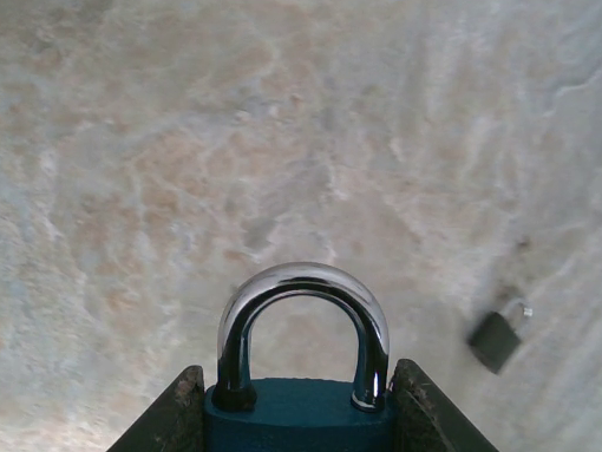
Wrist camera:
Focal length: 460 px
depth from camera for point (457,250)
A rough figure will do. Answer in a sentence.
Point (457,250) lies at roughly 29 centimeters from the camera.
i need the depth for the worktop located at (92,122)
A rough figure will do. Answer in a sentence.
The photo places the worktop located at (92,122) at a depth of 19 centimeters.
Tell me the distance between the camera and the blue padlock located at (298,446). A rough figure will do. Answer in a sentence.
The blue padlock located at (298,446) is at a depth of 8 centimeters.
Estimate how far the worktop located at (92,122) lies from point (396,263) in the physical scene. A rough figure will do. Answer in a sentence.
The estimated distance from the worktop located at (92,122) to point (396,263) is 17 centimeters.
